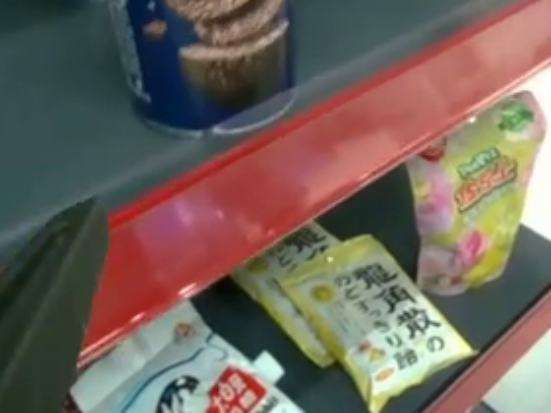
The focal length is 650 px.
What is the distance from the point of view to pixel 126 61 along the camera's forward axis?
248 mm

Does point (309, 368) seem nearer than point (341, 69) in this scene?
No

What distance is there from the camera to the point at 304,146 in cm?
25.6

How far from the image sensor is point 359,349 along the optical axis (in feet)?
2.064

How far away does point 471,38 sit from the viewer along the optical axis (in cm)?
30.0

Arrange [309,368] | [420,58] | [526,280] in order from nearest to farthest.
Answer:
[420,58] < [309,368] < [526,280]

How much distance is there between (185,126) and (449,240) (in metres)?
0.473

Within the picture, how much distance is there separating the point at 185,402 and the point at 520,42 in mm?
406

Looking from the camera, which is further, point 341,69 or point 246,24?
point 341,69

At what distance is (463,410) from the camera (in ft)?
2.110

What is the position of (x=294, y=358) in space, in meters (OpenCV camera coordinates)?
(0.021, 0.155, 0.651)

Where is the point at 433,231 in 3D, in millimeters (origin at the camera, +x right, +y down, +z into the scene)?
(164, 26, 659)

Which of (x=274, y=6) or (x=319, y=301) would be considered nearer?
(x=274, y=6)

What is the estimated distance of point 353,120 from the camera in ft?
0.881

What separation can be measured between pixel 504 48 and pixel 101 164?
0.661ft

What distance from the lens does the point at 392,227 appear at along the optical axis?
30.59 inches

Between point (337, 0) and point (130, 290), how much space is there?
0.569 ft

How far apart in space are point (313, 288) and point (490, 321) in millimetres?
192

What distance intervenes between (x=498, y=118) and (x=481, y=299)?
196 mm

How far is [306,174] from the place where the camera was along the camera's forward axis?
26.0 cm

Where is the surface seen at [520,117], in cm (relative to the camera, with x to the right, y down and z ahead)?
(25.0, -9.0, 65.6)

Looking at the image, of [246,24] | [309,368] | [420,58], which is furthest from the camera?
[309,368]

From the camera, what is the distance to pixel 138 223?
0.222 metres
